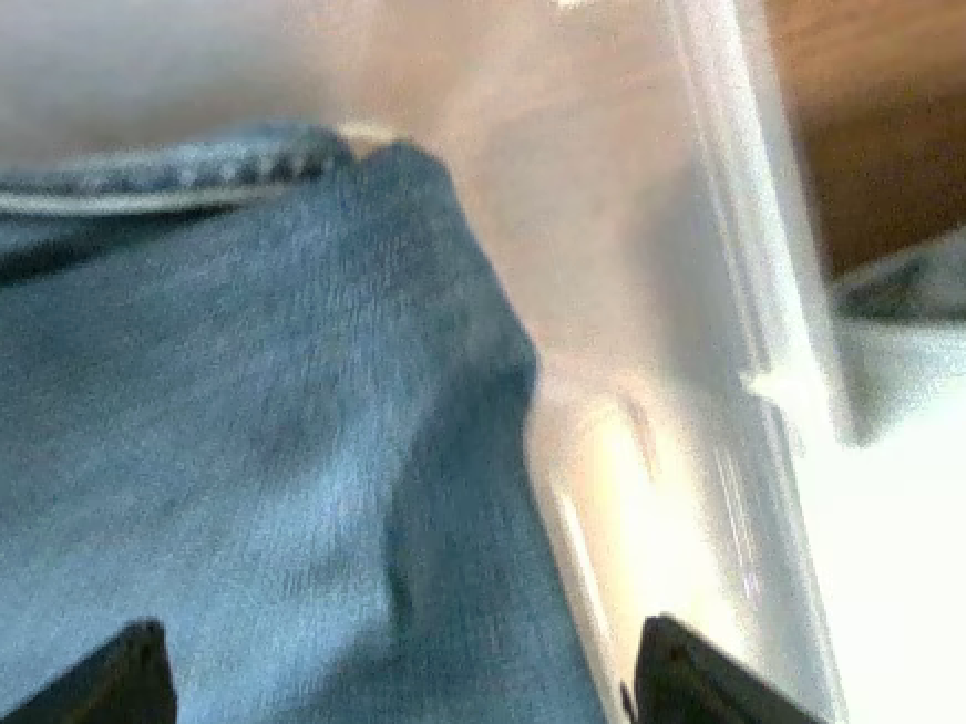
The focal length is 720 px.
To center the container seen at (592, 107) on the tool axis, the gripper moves 0.055 meters to the right and 0.057 meters up.
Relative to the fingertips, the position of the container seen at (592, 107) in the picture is higher.
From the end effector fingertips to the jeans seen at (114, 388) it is 0.074 meters.
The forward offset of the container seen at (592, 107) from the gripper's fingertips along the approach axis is 0.161 meters.
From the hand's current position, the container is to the right.
